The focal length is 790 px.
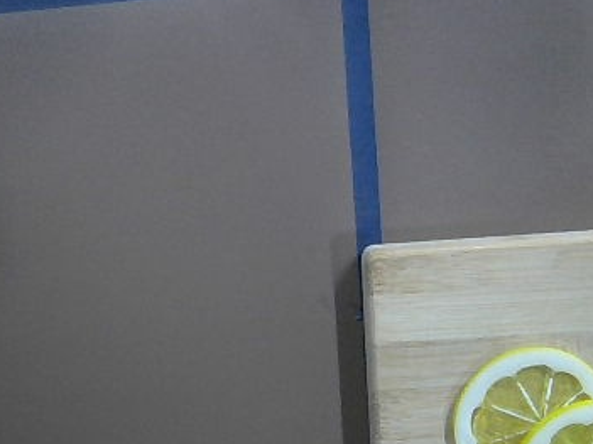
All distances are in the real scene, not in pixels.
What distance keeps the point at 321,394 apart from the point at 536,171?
121mm

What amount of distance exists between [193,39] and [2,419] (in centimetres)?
17.4

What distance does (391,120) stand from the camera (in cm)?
31.0

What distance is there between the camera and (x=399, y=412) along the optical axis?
0.30 m

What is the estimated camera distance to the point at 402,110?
0.31 m

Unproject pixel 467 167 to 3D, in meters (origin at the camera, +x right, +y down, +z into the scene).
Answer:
(0.066, -0.021, 0.311)

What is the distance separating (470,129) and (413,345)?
0.282ft

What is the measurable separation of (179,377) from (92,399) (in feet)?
0.12

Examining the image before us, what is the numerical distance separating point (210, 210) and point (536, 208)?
127 mm

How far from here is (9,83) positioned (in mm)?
309

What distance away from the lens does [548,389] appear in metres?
0.30

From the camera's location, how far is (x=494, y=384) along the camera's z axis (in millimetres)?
297

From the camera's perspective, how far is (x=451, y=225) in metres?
0.31

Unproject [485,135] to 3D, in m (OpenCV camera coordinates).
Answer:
(0.072, -0.033, 0.310)

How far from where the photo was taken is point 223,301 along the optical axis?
314mm

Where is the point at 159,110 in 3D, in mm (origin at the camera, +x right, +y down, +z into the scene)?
(-54, -44, 310)

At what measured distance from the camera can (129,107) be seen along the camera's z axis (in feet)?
1.02
